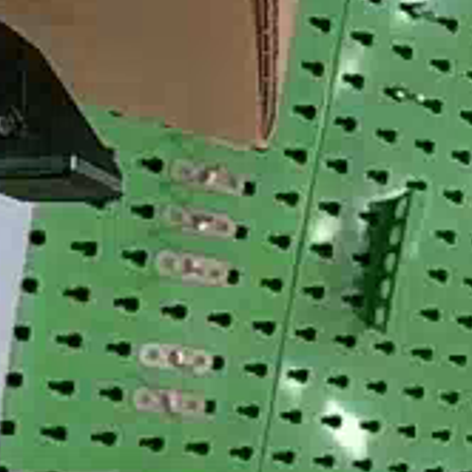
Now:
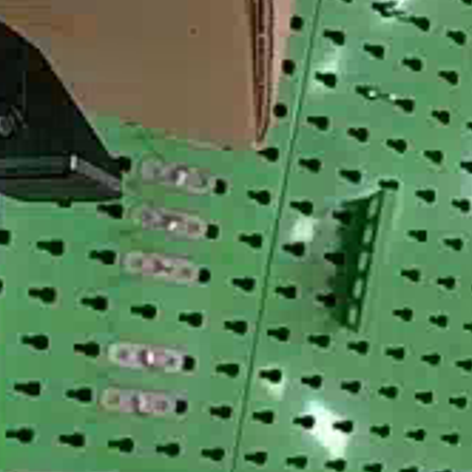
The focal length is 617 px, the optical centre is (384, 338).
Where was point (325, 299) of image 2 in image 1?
[352, 300]
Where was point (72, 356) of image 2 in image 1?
[104, 356]
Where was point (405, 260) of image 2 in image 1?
[432, 260]
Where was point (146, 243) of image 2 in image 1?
[176, 243]
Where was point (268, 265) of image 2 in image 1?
[296, 266]
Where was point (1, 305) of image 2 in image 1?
[36, 305]
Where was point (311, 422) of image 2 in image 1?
[338, 422]
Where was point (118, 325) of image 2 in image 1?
[147, 325]
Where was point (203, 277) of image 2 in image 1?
[231, 277]
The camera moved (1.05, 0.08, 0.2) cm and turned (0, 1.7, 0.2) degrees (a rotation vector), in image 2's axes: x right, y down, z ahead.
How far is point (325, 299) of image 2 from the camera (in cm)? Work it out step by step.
In image 1: (352, 300)
Lens distortion: small
Corrected for the turn = (352, 300) rotated by (0, -1.7, -0.2) degrees = (333, 300)
Parallax in x = 333 − 325 = 8 px, too small to triangulate
Estimated depth ≈ 72.0 cm
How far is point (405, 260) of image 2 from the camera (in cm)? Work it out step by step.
In image 1: (432, 260)
Lens distortion: small
Corrected for the turn = (432, 260) rotated by (0, -1.7, -0.2) degrees = (413, 260)
Parallax in x = 413 − 405 = 8 px, too small to triangulate
Estimated depth ≈ 75.0 cm
